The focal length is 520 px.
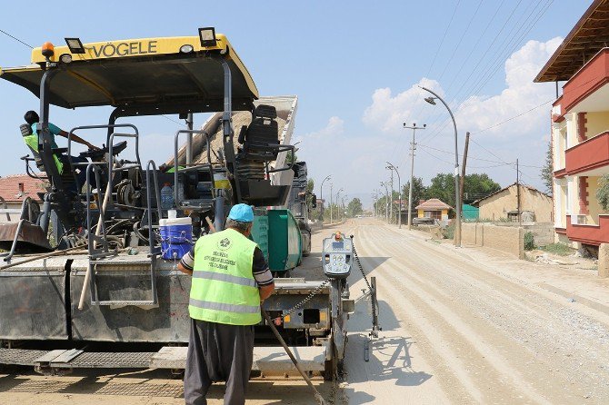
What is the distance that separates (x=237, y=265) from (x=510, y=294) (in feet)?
26.5

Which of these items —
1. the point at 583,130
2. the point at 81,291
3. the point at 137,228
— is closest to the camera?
the point at 81,291

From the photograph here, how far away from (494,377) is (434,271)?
873cm

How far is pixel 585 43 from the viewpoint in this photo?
2025 cm

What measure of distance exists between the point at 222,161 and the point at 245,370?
8.46ft

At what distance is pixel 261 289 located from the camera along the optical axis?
3.76 meters

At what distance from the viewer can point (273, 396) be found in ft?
15.1

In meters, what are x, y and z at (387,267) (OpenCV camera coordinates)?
(2.38, 1.86, 14.88)

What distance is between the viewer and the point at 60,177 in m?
5.55

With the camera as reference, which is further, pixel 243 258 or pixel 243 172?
pixel 243 172

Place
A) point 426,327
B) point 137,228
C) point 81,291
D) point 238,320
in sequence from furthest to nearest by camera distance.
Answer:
point 426,327
point 137,228
point 81,291
point 238,320

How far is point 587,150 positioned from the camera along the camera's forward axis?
17.7 meters

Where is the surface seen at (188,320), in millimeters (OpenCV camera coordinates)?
(-1015, 1030, 4559)

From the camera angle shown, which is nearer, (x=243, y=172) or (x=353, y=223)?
(x=243, y=172)

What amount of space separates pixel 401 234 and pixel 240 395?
114 feet

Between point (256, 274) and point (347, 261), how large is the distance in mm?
1338

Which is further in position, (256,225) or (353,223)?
(353,223)

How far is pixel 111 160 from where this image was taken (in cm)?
486

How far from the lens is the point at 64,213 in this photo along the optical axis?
18.7ft

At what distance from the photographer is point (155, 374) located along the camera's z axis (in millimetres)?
5090

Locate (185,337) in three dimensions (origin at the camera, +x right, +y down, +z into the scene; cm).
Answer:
(-105, 119, 459)

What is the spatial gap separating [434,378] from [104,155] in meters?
4.41

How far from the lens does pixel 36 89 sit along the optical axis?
5.92 m
